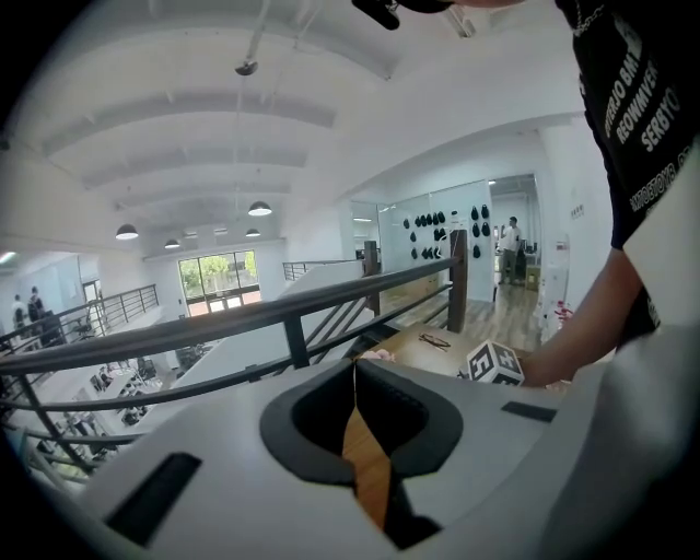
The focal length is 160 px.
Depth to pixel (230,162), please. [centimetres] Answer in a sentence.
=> Relative to the camera, pixel (230,162) sits at a depth of 272.8cm.
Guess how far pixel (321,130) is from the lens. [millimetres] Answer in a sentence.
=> In camera coordinates, pixel (321,130) has a depth of 2671mm.
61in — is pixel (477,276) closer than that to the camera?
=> no
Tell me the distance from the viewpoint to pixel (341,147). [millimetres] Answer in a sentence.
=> Measured from the camera, pixel (341,147) is 2485mm away.
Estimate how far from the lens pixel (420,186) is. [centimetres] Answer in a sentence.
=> Pixel (420,186) is at a depth of 302.3cm.
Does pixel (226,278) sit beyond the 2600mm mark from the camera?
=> yes
